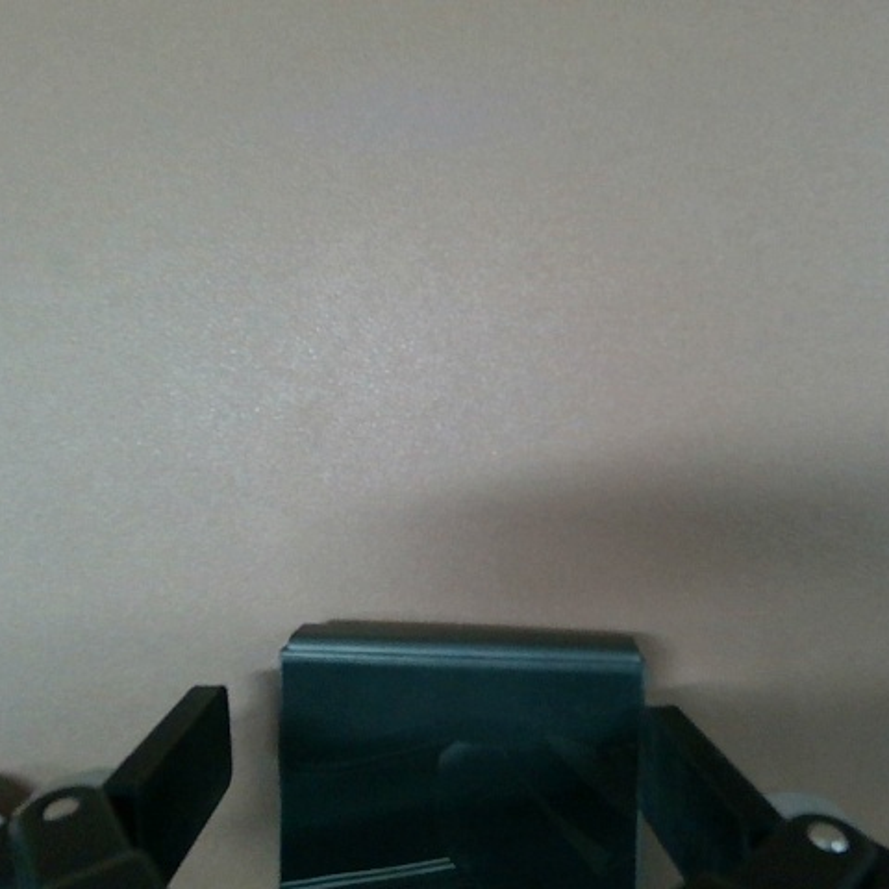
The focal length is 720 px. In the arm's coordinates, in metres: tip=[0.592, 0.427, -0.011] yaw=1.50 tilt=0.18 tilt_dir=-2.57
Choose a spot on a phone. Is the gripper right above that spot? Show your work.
Phone: pixel (456, 758)
Spot straight below the gripper: (446, 708)
Gap right in the picture ≈ 0.006 m
Gap up in the picture ≈ -0.003 m
Picture right, in the arm's axes = (cos(yaw), sin(yaw)) = (cos(1.50), sin(1.50)) = (0.071, 0.997)
Picture up, in the arm's axes = (-sin(yaw), cos(yaw)) = (-0.997, 0.071)
Move = gap right · picture right + gap up · picture up = 0.006 · (0.071, 0.997) + (-0.003) · (-0.997, 0.071) = (0.003, 0.006) m
New position = tip + move = (0.592, 0.427) + (0.003, 0.006) = (0.595, 0.433) m
Distance to move = √(0.003² + 0.006²) = 0.007 m
Lined up (within 0.02 m)? 0.007 < 0.02, so yes
